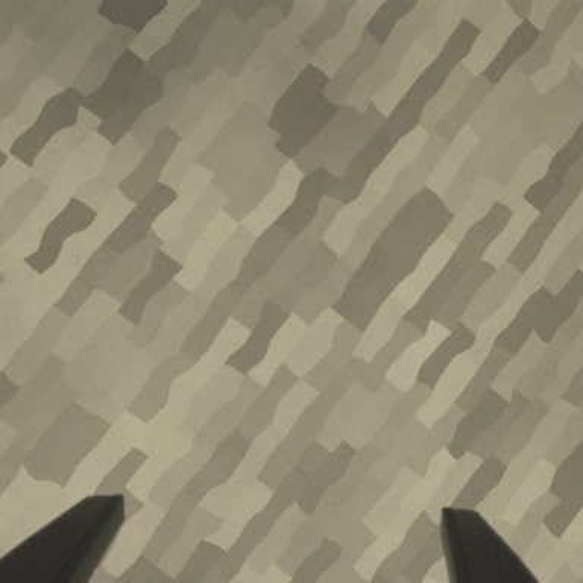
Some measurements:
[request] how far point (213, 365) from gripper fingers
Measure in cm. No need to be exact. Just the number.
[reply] 14
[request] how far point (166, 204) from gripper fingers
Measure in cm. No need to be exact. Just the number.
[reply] 16
